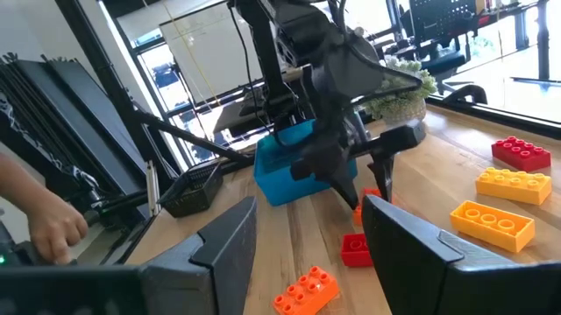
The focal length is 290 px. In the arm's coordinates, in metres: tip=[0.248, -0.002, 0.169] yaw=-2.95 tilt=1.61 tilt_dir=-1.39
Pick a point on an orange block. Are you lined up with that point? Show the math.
Orange block: at (505, 228)
Spot straight below the gripper: below the picture
Offset right in the picture ≈ 0.156 m
Offset up in the picture ≈ 0.138 m
Picture right, in the arm's axes = (cos(yaw), sin(yaw)) = (cos(-2.95), sin(-2.95)) = (-0.982, -0.190)
Picture up, in the arm's axes = (-sin(yaw), cos(yaw)) = (0.190, -0.982)
Move = offset right × picture right + offset up × picture up = 0.156 × (-0.982, -0.190) + 0.138 × (0.190, -0.982) = (-0.127, -0.165) m
Target = tip + move = (0.248, -0.002) + (-0.127, -0.165) = (0.121, -0.167) m
Length of the move = √((-0.127)² + (-0.165)²) = 0.208 m
Lined up (within 0.02 m)? 0.208 ≥ 0.02, so no
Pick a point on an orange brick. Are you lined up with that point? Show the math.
Orange brick: at (519, 186)
Spot straight below the gripper: below the picture
Offset right in the picture ≈ 0.212 m
Offset up in the picture ≈ 0.193 m
Picture right, in the arm's axes = (cos(yaw), sin(yaw)) = (cos(-2.95), sin(-2.95)) = (-0.982, -0.190)
Picture up, in the arm's axes = (-sin(yaw), cos(yaw)) = (0.190, -0.982)
Move = offset right × picture right + offset up × picture up = 0.212 × (-0.982, -0.190) + 0.193 × (0.190, -0.982) = (-0.172, -0.230) m
Target = tip + move = (0.248, -0.002) + (-0.172, -0.230) = (0.076, -0.232) m
Length of the move = √((-0.172)² + (-0.230)²) = 0.287 m
Lined up (within 0.02 m)? 0.287 ≥ 0.02, so no
